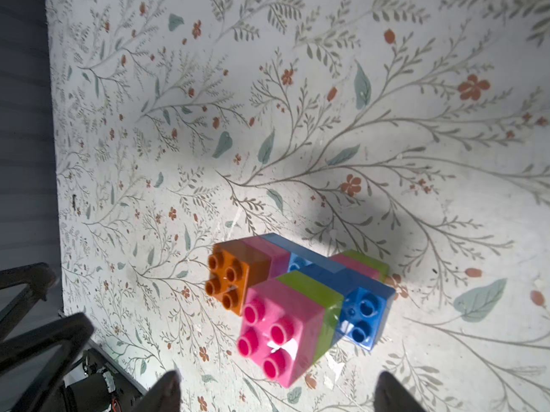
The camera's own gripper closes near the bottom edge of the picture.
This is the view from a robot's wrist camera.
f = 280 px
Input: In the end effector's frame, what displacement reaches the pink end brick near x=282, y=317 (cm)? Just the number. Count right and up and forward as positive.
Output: +0.0, +0.3, +2.7
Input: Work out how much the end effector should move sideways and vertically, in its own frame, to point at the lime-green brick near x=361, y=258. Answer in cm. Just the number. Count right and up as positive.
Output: +5.7, -2.3
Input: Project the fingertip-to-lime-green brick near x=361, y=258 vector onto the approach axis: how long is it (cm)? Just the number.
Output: 11.1
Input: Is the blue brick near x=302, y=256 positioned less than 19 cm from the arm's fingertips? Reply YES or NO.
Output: YES
